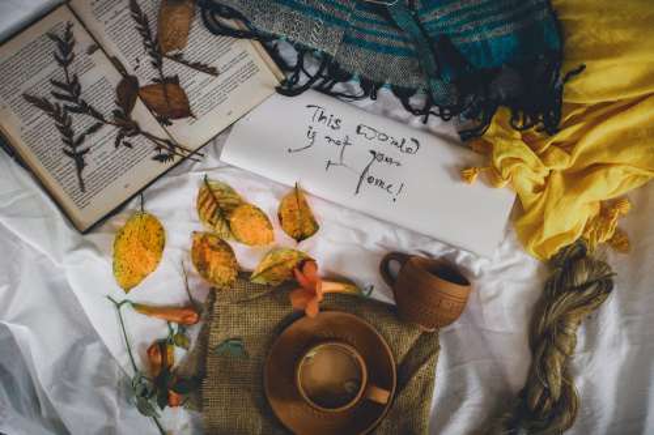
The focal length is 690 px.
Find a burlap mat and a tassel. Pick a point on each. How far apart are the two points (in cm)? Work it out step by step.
Burlap mat: pixel (258, 335), depth ≈ 73.3 cm
Tassel: pixel (607, 225), depth ≈ 71.3 cm
Offset in the image plane ≈ 38.3 cm
Depth offset = 73.3 - 71.3 = 2.0 cm
Distance = √(offset in the image plane² + depth offset²) = √(38.3² + 2.0²) = 38.4 cm
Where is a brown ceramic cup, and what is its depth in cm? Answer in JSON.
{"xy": [335, 378], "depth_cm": 71.4}
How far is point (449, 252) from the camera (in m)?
0.737
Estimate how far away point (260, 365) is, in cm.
73.0
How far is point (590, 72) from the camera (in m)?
0.672
